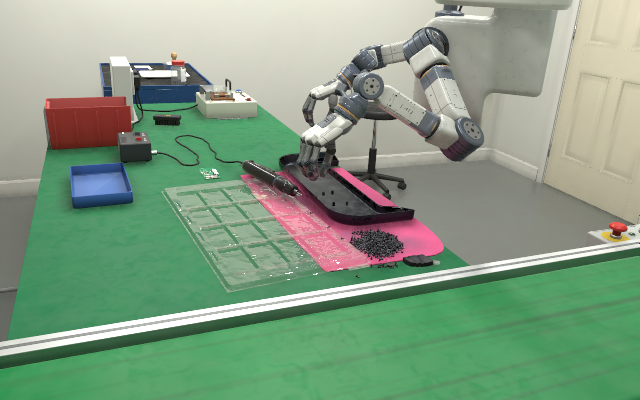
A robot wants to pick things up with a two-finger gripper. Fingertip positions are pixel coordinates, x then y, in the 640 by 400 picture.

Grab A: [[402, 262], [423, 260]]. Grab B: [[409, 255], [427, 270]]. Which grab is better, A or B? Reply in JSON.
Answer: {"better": "B", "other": "finger_hits_object"}

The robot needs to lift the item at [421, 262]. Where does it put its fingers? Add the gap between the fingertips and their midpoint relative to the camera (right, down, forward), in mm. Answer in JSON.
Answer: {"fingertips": [[404, 269], [426, 253]], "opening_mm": 89, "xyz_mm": [186, 120, 1069]}

